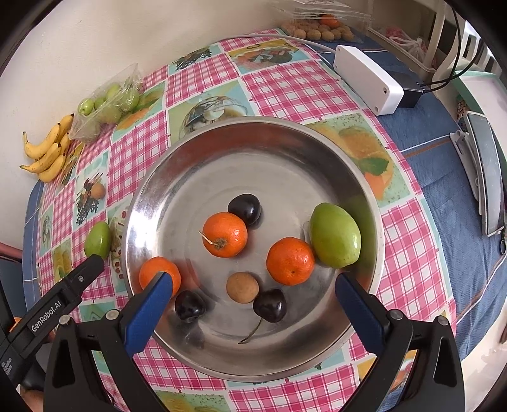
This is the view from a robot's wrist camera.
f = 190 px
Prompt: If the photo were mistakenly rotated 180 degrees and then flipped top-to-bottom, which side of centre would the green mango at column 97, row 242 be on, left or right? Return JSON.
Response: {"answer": "right"}

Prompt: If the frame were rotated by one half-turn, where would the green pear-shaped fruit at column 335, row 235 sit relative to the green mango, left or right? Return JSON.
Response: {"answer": "left"}

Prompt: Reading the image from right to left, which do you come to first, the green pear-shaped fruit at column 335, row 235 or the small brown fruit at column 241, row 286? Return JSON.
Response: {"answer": "the green pear-shaped fruit"}

